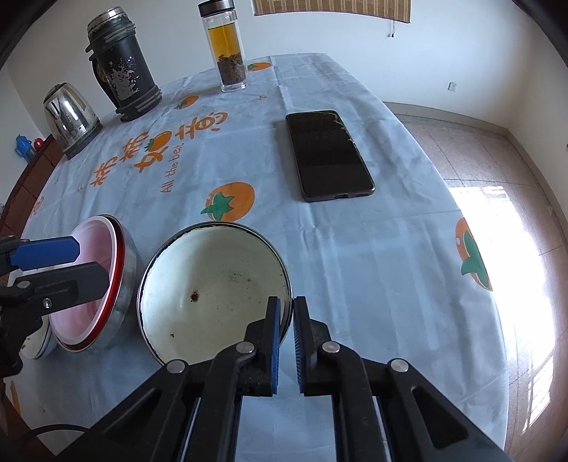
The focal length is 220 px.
The table @ <372, 257> has a depth from the camera of 17.9 centimetres.
The estimated depth of the spot at pixel <416, 233> from the camera is 18.5 centimetres.
The range from the camera to the spot at pixel <250, 104> is 34.4 centimetres.
Comparing the white enamel bowl @ <208, 286> with the spot at pixel <178, 373>, the nearer to the camera is the spot at pixel <178, 373>.
By my estimate, the spot at pixel <343, 393> is 5.1 centimetres from the camera.
The 3D distance between the table @ <372, 257> and the white enamel bowl @ <208, 286> comes to 13.7 centimetres.
In this image, the depth of the spot at pixel <245, 173> is roughly 24.8 centimetres.
The actual distance between the spot at pixel <250, 104> and the spot at pixel <403, 109> is close to 201.0 centimetres.
